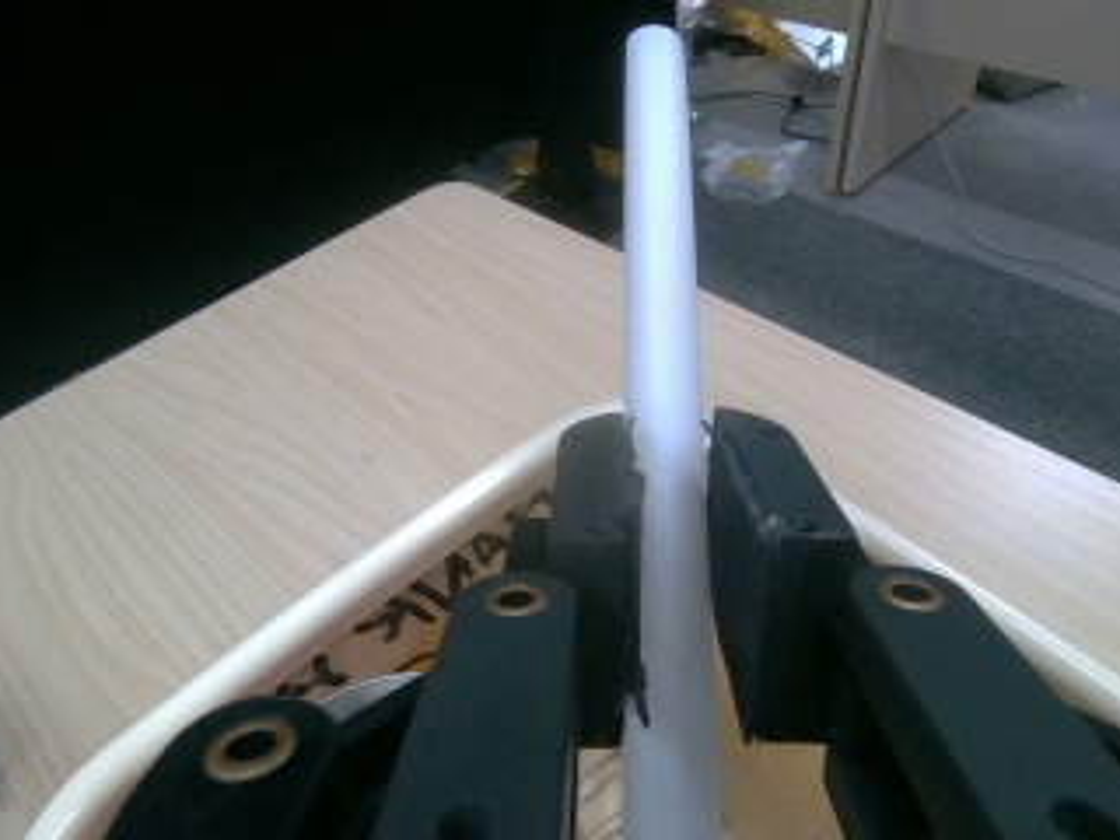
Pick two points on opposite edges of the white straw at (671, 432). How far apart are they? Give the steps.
Actual span ≈ 1.0 cm
Edges: (631, 432), (705, 432)
Span in the image = 705 - 631 = 74 px
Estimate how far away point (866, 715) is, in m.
0.066
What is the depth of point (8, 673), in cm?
30.6
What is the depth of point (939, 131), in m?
1.766
